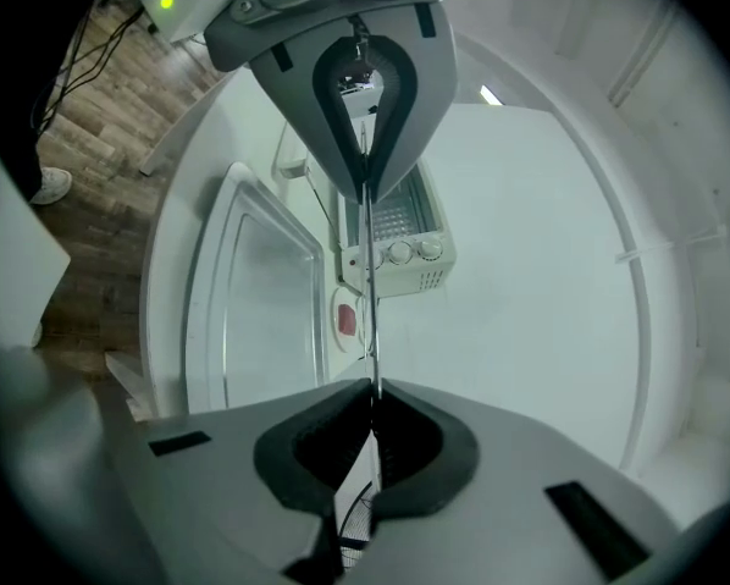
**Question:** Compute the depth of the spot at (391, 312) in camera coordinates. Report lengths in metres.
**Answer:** 0.639

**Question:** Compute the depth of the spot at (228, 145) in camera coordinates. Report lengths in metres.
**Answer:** 0.145

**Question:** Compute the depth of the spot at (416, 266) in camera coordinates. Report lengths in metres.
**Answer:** 0.365

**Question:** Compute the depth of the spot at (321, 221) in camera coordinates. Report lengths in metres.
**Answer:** 0.376

